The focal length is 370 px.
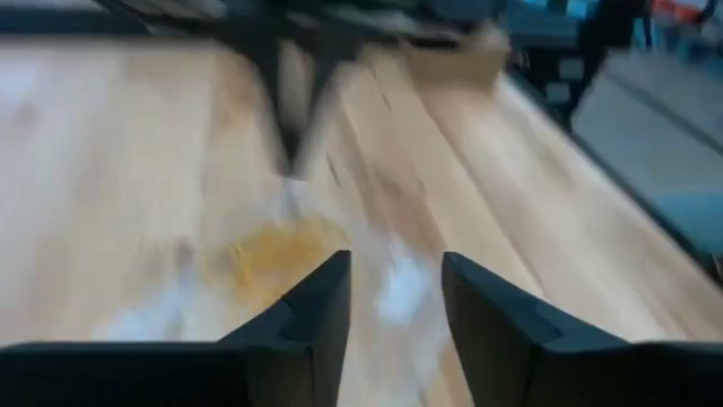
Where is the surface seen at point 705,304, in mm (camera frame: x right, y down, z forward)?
(236, 68, 251)

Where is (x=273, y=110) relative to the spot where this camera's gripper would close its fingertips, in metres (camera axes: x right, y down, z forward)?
(-0.051, -0.063, 0.056)

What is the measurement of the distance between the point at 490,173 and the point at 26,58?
0.49 m

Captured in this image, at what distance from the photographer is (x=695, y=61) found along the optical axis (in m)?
2.41

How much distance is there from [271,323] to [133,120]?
13.35 inches

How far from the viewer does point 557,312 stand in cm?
6.9

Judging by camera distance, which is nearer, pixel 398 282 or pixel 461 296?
pixel 461 296

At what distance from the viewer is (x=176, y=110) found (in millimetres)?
345

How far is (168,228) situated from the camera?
24.5 centimetres

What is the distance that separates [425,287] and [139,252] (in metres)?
0.18

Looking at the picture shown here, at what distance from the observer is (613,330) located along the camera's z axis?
0.23 m

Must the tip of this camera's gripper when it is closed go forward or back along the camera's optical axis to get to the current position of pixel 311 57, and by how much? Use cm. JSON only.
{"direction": "forward", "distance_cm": 5.5}

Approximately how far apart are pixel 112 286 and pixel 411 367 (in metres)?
0.18

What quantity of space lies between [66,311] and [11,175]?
0.14m

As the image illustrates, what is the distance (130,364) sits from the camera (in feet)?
0.11

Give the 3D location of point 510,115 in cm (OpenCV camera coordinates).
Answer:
(16.5, -10.3, 41.2)

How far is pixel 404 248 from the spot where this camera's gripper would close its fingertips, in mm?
149

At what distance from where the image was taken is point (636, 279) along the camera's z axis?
260 mm

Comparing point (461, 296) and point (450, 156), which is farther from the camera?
point (450, 156)

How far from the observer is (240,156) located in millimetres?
307

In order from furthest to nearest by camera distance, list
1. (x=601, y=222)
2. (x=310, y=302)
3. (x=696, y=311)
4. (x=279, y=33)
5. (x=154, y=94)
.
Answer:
(x=154, y=94), (x=601, y=222), (x=696, y=311), (x=279, y=33), (x=310, y=302)

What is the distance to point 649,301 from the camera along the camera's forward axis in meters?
0.25

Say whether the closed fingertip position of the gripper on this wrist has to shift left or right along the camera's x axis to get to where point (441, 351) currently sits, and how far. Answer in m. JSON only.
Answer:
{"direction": "right", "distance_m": 0.033}

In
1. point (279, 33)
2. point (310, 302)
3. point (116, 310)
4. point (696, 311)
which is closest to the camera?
point (310, 302)

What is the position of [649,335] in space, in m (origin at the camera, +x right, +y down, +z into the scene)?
(0.180, 0.081, 0.229)

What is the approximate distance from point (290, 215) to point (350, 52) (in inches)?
5.29

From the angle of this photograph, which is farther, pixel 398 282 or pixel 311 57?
pixel 398 282
